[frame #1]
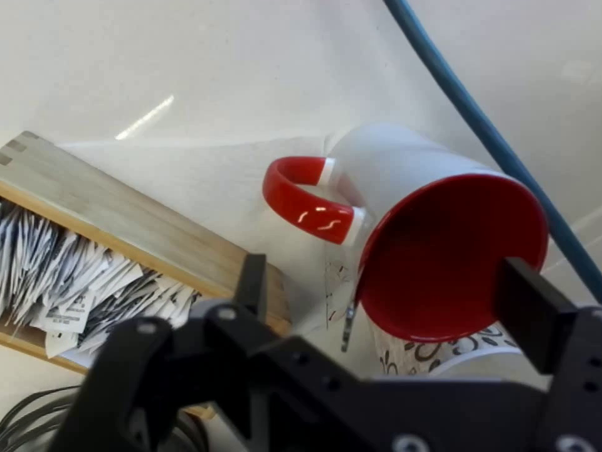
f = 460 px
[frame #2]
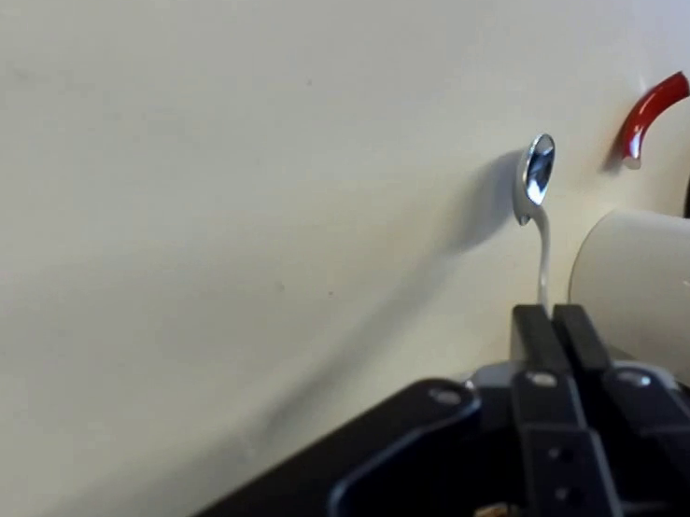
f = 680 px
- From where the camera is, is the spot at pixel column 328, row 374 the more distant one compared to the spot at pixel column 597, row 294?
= Nope
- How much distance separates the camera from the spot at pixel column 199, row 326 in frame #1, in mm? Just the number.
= 119
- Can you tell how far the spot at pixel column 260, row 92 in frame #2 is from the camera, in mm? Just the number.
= 213
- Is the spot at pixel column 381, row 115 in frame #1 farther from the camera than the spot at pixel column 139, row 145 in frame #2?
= Yep
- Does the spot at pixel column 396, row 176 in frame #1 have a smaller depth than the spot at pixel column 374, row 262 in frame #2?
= Yep
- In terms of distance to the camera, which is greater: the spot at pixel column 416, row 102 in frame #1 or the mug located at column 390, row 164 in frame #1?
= spot at pixel column 416, row 102 in frame #1
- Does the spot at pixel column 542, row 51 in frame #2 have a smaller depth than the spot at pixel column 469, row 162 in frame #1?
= Nope
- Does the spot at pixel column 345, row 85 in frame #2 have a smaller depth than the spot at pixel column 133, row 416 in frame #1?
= Nope
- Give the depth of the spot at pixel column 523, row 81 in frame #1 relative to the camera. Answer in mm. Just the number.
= 291
